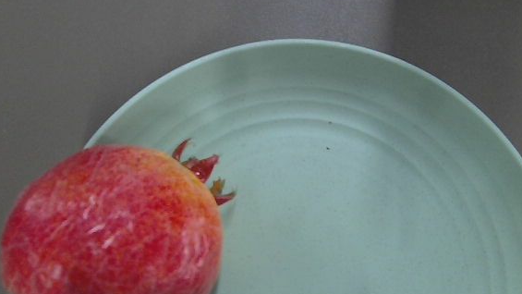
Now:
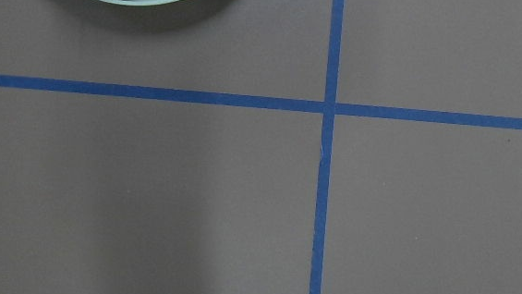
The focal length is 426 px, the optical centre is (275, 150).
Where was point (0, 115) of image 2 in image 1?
out of view
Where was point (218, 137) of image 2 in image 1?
out of view
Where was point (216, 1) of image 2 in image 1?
out of view
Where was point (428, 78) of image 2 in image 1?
out of view
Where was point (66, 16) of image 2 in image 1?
out of view
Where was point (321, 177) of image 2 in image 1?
out of view
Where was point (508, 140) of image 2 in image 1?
out of view
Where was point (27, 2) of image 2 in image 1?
out of view
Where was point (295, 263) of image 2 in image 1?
out of view
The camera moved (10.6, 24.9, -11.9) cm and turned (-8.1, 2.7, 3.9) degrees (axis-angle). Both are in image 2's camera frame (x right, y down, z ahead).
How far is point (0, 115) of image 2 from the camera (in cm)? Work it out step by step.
Same point in image 1: out of view, so can't triangulate
Depth by eye ≈ 35.9 cm
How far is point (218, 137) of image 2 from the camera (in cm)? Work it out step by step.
Same point in image 1: out of view, so can't triangulate
Depth by eye ≈ 37.1 cm
